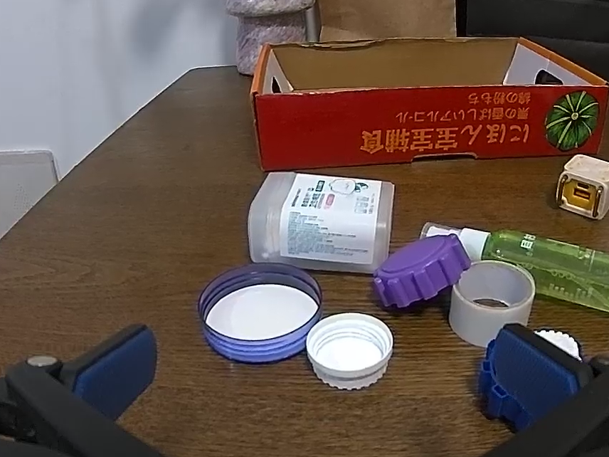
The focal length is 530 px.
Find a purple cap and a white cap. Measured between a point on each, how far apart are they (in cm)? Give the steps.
Purple cap: pixel (422, 273), depth ≈ 26.5 cm
White cap: pixel (351, 350), depth ≈ 24.7 cm
Gap in the image plane ≈ 5.0 cm
Depth gap = 26.5 − 24.7 = 1.8 cm
Total distance = √(gap in the image plane² + depth gap²) = √(5.0² + 1.8²) = 5.3 cm
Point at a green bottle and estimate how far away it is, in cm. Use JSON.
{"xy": [555, 268], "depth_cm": 27.7}
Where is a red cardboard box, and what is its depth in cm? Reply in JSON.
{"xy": [431, 133], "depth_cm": 45.2}
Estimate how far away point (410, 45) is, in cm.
63.9
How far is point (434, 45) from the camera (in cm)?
64.0
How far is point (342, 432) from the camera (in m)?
0.219
